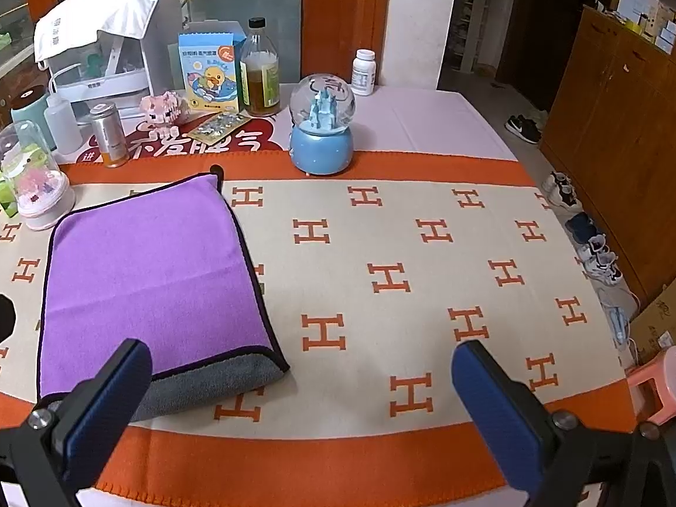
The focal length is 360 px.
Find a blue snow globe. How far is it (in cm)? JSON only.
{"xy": [321, 102], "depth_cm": 50.3}
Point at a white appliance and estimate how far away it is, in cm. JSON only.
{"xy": [103, 41], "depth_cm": 56.5}
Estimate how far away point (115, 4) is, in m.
0.507
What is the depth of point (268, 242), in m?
0.471
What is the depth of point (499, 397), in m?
0.080
